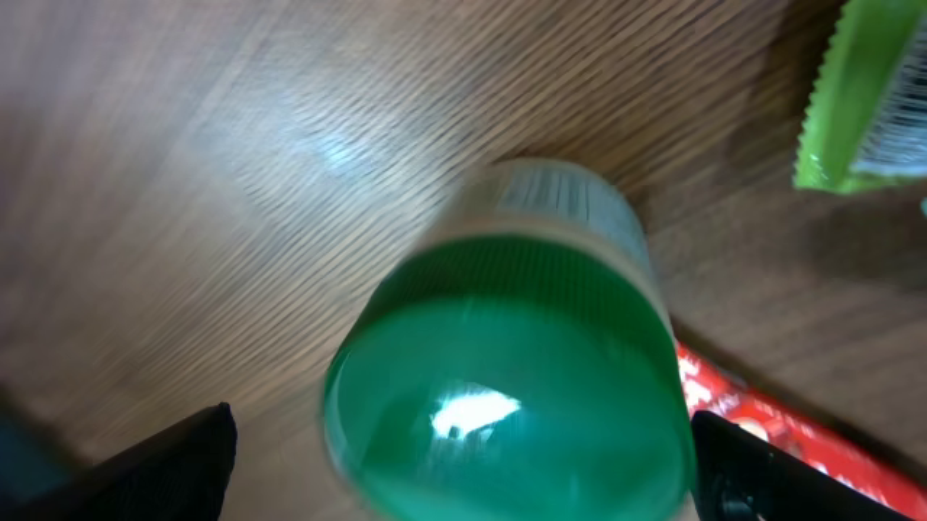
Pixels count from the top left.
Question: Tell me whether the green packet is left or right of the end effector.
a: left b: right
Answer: b: right

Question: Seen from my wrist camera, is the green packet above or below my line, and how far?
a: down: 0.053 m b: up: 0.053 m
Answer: b: up: 0.053 m

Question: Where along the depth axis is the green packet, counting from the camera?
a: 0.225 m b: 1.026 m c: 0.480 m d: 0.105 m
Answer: d: 0.105 m

